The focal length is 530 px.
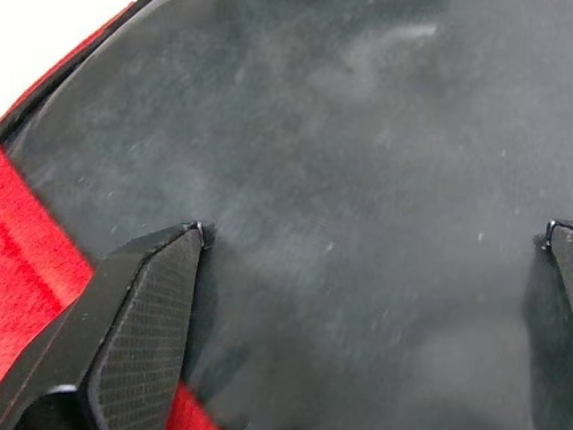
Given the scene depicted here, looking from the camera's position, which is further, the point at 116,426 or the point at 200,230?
the point at 200,230

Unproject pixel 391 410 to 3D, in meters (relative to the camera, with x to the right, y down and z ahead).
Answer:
(0.019, 0.035, 0.094)

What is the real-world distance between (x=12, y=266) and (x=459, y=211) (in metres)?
0.090

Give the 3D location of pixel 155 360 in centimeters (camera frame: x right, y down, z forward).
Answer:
(-1.9, 2.2, 8.0)

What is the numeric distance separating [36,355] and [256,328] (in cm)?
4.2

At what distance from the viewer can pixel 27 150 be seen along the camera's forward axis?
11.4 cm

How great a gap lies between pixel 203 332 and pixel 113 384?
0.110 ft

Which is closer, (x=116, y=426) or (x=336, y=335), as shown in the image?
(x=116, y=426)

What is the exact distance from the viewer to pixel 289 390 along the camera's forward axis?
9.5cm

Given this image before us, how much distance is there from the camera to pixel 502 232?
106 mm

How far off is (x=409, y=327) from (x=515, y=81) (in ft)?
0.212

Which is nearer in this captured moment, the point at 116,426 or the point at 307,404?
the point at 116,426

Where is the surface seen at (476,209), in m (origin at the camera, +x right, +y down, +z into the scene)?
(0.041, -0.001, 0.108)

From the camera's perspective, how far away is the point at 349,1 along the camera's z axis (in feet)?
0.424

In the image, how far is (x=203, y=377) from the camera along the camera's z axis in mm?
96

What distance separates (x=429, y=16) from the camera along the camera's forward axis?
0.415 ft

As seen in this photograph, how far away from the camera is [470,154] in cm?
11.3

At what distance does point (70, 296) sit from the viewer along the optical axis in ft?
0.334

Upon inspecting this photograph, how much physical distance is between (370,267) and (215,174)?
39 millimetres

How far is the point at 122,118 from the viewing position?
119 millimetres

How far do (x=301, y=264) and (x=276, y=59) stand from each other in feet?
0.171
